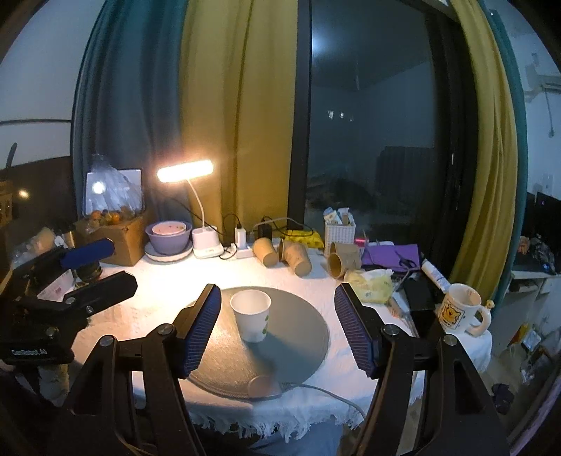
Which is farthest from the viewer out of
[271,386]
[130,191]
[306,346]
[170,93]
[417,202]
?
[417,202]

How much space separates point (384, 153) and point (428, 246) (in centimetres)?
62.1

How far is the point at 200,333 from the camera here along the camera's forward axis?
7.9 cm

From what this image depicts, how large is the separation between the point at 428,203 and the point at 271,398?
1.248m

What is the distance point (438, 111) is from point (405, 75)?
11.25 inches

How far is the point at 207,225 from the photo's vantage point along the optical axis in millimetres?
729

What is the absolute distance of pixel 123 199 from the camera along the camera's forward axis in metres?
0.590

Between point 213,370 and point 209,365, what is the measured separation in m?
0.014

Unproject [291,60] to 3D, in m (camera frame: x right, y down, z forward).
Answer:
(0.043, -0.518, 0.507)

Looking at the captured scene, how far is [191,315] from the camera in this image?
82 mm

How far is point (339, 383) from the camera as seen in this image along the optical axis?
27.2 centimetres

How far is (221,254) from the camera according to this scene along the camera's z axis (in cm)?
71.5

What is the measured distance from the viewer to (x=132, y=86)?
50.7 centimetres

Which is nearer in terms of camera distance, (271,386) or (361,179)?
(271,386)

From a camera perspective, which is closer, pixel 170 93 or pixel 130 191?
pixel 170 93

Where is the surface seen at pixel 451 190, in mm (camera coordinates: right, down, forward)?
(893, -202, 829)

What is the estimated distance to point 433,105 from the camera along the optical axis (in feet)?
2.695

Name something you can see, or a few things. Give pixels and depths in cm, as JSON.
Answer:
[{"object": "white paper cup", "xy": [251, 314], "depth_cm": 32.7}, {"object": "desk lamp", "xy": [185, 171], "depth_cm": 52.1}, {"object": "grey round mat", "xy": [301, 336], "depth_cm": 37.7}]
